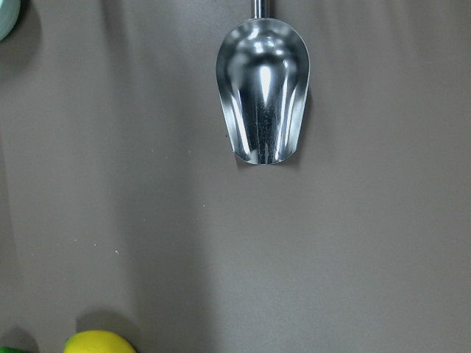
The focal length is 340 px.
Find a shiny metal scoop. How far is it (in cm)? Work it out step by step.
Pixel: (262, 64)
Edge pixels: (218, 81), (307, 81)
Size in pixels = 307 - 218 = 89 px
Physical size: about 9.3 cm
Depth = focal length * physical size / size in pixels = 340 * 9.3 / 89 = 35.5 cm
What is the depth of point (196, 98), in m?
0.391
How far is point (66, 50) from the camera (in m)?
0.404
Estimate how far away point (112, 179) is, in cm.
39.5
